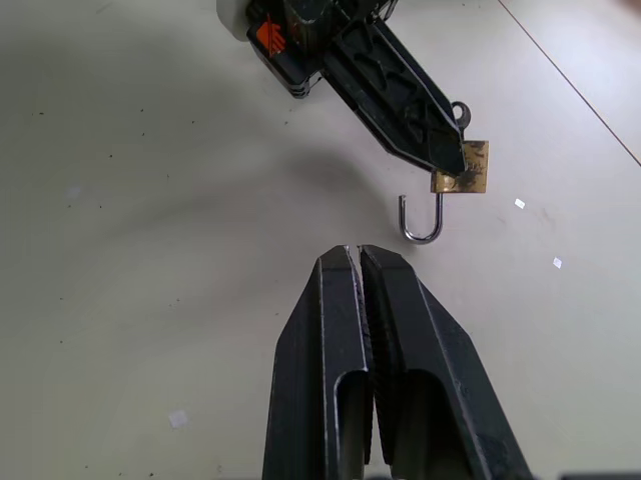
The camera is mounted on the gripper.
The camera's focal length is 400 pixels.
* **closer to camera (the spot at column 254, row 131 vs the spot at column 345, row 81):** the spot at column 345, row 81
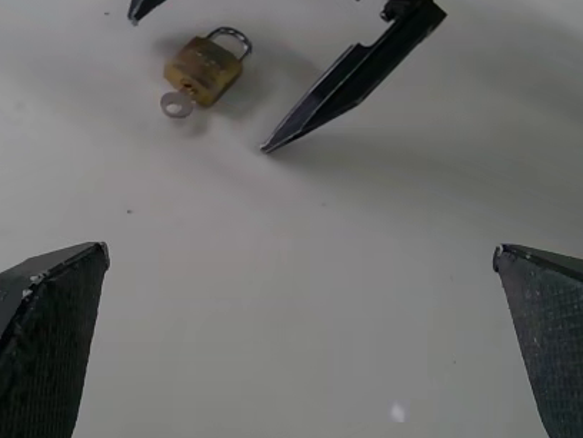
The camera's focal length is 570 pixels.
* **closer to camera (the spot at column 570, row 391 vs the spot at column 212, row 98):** the spot at column 570, row 391
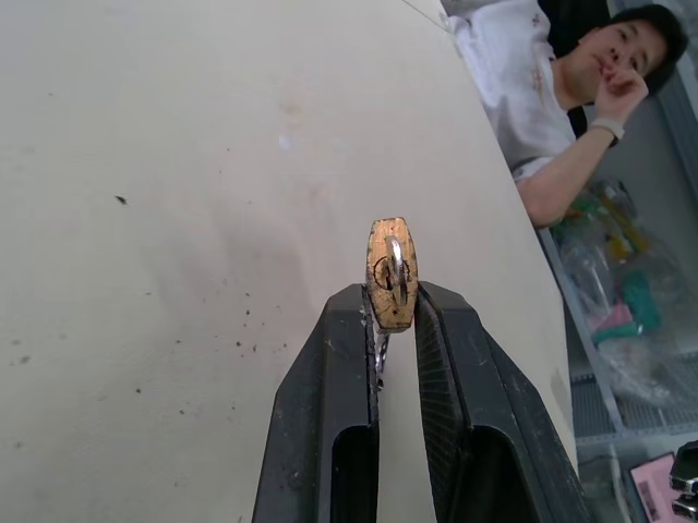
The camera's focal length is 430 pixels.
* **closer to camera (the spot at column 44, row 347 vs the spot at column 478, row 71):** the spot at column 44, row 347
